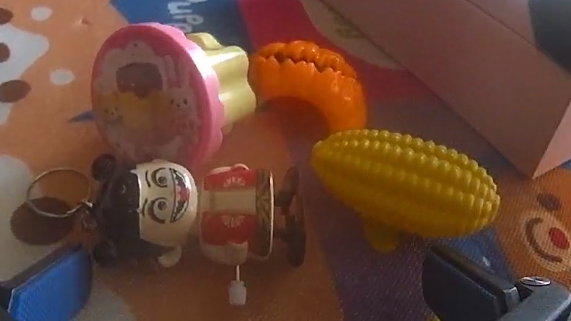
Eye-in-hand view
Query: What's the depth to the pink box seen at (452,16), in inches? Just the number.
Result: 8.8
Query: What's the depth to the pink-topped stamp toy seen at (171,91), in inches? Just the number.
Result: 6.6
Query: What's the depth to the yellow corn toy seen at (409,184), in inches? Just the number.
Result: 6.4
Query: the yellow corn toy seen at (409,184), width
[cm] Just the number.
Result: 3.4
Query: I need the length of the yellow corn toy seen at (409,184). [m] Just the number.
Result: 0.049
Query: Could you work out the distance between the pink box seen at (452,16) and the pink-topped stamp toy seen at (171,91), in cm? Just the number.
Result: 13.3
